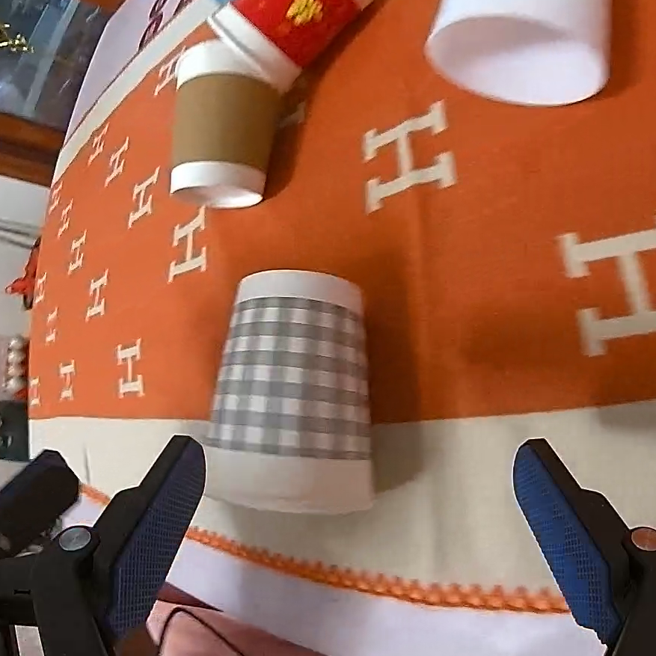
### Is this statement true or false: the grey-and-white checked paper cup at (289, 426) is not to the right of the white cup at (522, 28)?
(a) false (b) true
b

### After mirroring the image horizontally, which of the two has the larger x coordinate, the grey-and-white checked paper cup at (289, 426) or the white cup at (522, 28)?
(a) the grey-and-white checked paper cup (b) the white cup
a

